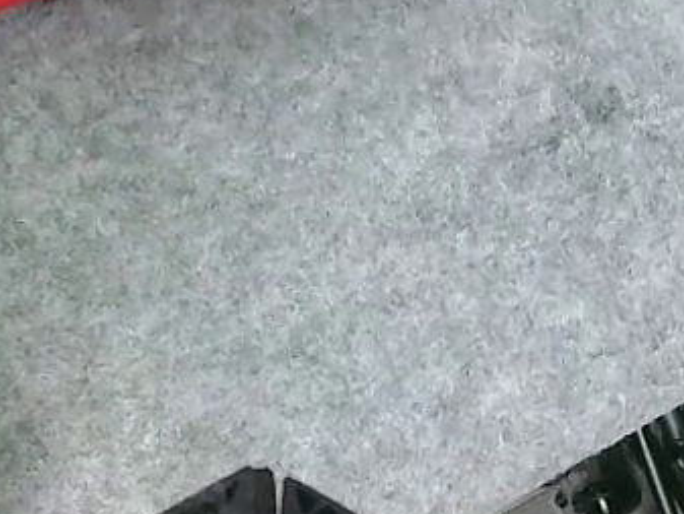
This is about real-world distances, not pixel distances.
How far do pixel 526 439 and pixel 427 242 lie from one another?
0.237 ft

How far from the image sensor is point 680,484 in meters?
1.078

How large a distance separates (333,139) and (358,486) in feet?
0.341

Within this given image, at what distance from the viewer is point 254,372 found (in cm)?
26.3

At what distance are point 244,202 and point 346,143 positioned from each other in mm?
33

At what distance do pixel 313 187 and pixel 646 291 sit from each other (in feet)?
0.372

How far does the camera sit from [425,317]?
276mm

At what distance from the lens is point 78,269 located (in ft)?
0.807

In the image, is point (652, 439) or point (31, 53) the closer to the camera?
point (31, 53)

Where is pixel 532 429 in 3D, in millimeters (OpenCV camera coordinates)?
(60, 55, 290)

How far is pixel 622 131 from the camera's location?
0.286 m

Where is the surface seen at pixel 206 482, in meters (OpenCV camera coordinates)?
(-0.040, 0.065, 0.262)

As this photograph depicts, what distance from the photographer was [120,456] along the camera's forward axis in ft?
0.834

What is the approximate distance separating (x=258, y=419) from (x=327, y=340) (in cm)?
3.1

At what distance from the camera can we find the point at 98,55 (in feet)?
0.797

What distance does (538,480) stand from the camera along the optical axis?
292mm

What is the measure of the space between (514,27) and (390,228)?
6.7 cm

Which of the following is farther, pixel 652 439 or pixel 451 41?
pixel 652 439

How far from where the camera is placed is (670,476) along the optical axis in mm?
1082

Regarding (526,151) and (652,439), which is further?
(652,439)

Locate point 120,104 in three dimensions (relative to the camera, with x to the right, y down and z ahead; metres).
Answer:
(-0.058, -0.040, 0.245)
